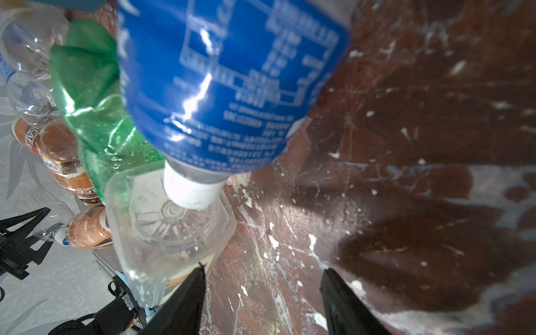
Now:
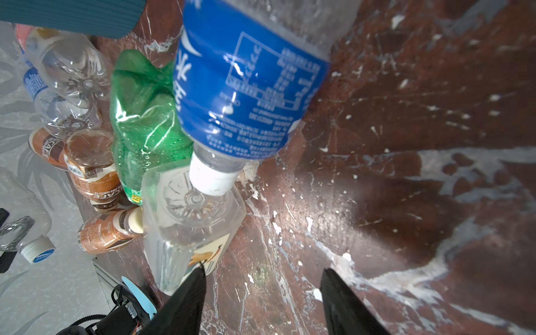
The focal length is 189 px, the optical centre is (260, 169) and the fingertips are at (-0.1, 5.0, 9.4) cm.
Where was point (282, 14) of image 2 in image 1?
out of view
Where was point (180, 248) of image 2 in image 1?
[149, 278]
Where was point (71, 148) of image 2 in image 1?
[44, 140]
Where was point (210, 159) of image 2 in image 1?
[184, 168]
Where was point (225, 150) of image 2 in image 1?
[195, 163]
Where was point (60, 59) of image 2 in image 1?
[23, 37]
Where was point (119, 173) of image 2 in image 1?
[88, 175]
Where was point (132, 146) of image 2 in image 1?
[94, 145]
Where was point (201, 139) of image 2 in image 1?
[160, 147]
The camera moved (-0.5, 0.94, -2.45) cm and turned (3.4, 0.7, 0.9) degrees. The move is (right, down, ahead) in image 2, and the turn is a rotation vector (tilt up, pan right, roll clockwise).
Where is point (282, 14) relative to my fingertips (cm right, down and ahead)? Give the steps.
Match in image 1: out of view, so can't triangulate
Depth by eye ≈ 5.4 cm
Right of the camera ≈ 0.6 cm
Down from the camera ≈ -4.2 cm
Offset = (right, down, depth) - fingertips = (0.6, -4.2, 5.4) - (-0.1, 5.0, 9.4) = (0.7, -9.2, -4.0) cm
Between the fingers? no
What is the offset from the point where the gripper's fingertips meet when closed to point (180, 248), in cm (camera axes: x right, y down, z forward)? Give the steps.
Match in image 1: (149, 278)
Lens distortion: small
Without the rotation = (149, 278) rotated by (-3.4, -0.7, -0.9) degrees = (143, 296)
Parallax in y = 296 - 248 = 48 px
Pixels from centre = 296 - 169 = 127 px
Depth = (focal length * move down - pixels from centre * move ahead) / parallax = (189 * 0.94 - 127 * (-2.45)) / 48 = (177.66 - (-311.15)) / 48 = 488.81 / 48 = 10.2 cm
Right of the camera ≈ -4.3 cm
Down from the camera ≈ 4.0 cm
Offset = (right, down, depth) - fingertips = (-4.3, 4.0, 10.2) - (-0.1, 5.0, 9.4) = (-4.2, -1.0, 0.8) cm
Between the fingers? maybe
